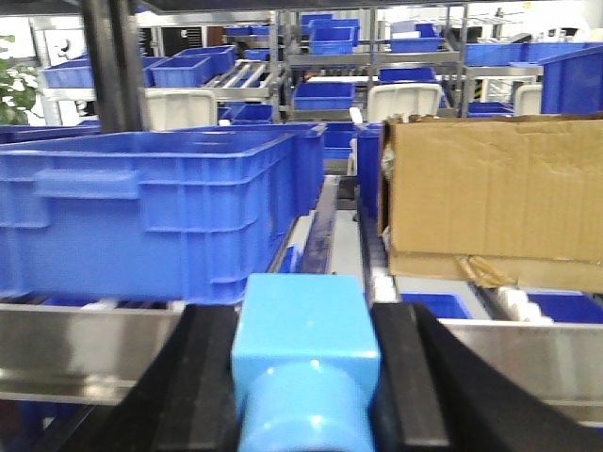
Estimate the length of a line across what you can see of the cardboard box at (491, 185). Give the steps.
True span ≈ 18.8 cm
Edge pixels: (491, 120), (491, 285)
Apparent span = 285 − 120 = 165 px
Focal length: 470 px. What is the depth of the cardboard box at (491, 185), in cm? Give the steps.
Depth = focal length × true span / apparent span = 470 × 18.8 / 165 = 53.6 cm
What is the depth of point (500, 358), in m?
0.424
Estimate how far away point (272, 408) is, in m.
0.079
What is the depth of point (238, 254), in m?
0.478
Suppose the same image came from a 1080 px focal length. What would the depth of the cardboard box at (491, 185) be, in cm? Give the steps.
Depth = focal length × true span / apparent span = 1080 × 18.8 / 165 = 123.1 cm
